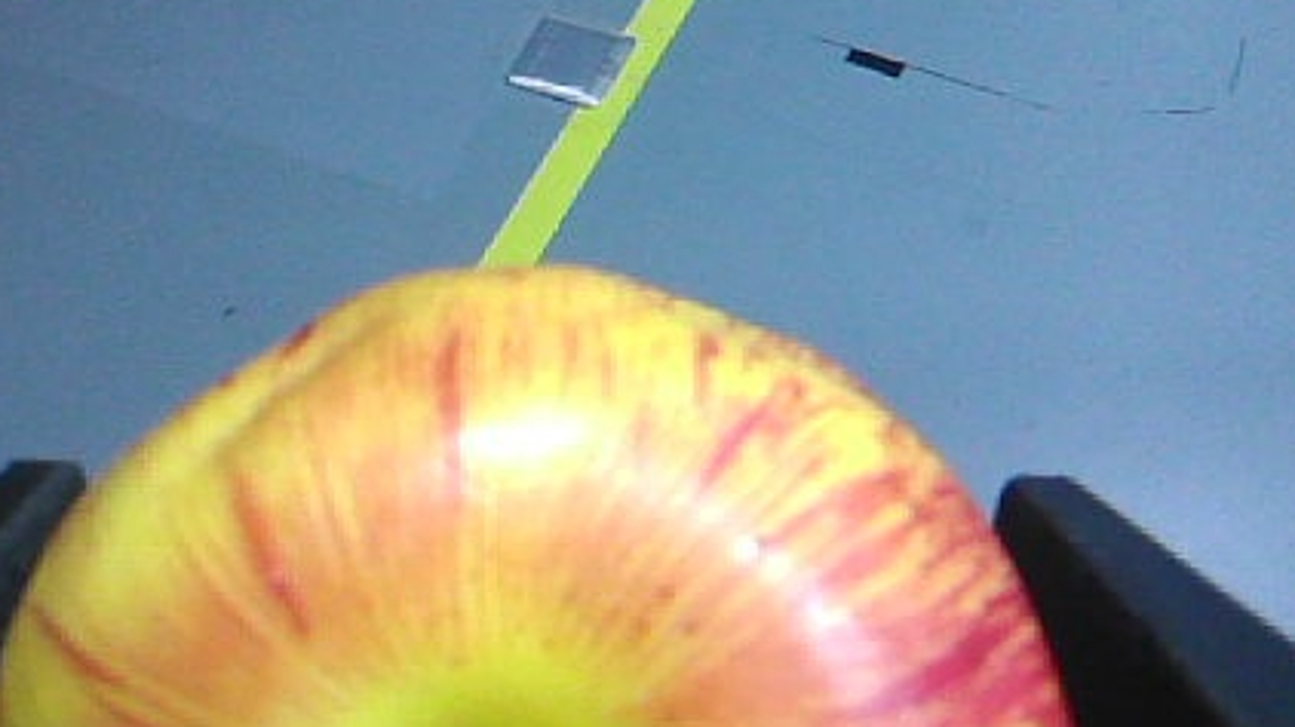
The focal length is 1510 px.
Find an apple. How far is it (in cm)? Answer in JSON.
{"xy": [535, 633], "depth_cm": 9.0}
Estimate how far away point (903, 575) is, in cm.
9.5
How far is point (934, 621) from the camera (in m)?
0.095
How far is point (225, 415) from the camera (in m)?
0.104
